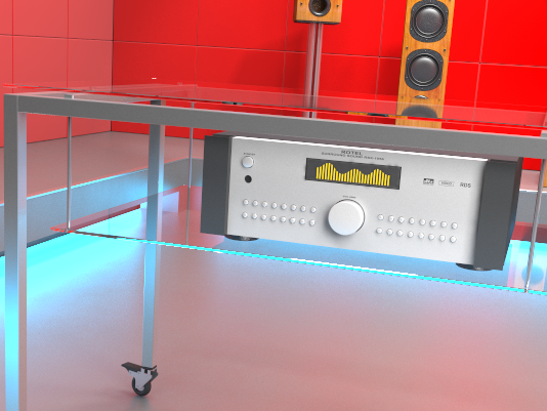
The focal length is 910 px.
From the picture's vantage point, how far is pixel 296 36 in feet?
15.8

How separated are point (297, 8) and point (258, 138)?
2.99 meters

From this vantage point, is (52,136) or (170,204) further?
(52,136)

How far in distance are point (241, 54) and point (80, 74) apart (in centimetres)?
85

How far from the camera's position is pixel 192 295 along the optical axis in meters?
2.82

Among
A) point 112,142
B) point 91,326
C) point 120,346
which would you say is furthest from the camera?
point 112,142

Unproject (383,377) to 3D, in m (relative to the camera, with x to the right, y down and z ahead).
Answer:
(0.27, 0.42, 2.20)

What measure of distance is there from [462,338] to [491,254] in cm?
141

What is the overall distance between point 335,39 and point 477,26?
0.71m

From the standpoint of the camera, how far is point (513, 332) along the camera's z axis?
8.69ft

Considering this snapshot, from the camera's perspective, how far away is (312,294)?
292 centimetres

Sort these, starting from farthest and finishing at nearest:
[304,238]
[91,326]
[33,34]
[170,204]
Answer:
[33,34], [91,326], [170,204], [304,238]

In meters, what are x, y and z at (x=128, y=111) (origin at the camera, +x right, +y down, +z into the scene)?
(-0.21, -0.13, 1.30)

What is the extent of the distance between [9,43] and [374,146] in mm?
3213

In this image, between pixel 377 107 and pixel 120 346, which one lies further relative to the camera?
pixel 120 346

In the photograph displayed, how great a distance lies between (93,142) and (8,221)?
10.6 feet

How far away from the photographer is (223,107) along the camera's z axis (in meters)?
4.98

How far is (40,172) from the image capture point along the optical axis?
3471 mm

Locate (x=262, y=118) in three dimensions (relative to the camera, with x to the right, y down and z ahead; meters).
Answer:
(-0.01, -0.12, 1.24)

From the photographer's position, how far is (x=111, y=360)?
7.20ft

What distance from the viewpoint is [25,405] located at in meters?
1.45

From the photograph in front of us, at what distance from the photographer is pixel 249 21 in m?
4.87
